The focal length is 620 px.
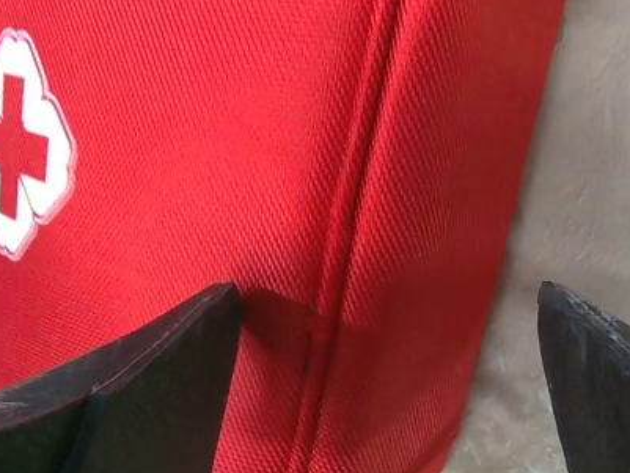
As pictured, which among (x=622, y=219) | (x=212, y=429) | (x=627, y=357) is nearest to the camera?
(x=627, y=357)

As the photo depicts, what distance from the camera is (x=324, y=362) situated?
141mm

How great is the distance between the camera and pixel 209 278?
0.496 feet

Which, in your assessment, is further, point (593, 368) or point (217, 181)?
point (217, 181)

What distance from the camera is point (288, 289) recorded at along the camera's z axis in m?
0.14

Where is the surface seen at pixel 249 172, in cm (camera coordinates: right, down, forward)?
(-1.4, -1.4, 14.1)

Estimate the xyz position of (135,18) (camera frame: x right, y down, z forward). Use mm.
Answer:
(-43, -53, 155)

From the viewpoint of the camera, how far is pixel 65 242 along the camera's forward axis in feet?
0.59

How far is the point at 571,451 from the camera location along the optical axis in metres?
0.12

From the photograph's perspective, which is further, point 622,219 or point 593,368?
point 622,219

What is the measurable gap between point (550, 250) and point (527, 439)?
68mm

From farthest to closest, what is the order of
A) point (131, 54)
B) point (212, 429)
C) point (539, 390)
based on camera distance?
1. point (539, 390)
2. point (131, 54)
3. point (212, 429)

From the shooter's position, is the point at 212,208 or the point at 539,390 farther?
the point at 539,390

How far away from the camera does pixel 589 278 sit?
0.19 meters

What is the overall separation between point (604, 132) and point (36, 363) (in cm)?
18.9

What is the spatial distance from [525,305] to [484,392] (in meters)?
0.04

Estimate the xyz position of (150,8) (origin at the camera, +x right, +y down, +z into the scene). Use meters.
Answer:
(-0.039, -0.055, 0.152)

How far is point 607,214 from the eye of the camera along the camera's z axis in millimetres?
187

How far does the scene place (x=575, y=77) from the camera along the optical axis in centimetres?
18.9

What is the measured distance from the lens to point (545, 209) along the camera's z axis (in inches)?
7.86

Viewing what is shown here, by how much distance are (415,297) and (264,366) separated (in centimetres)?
4.0

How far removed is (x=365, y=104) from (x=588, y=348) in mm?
65
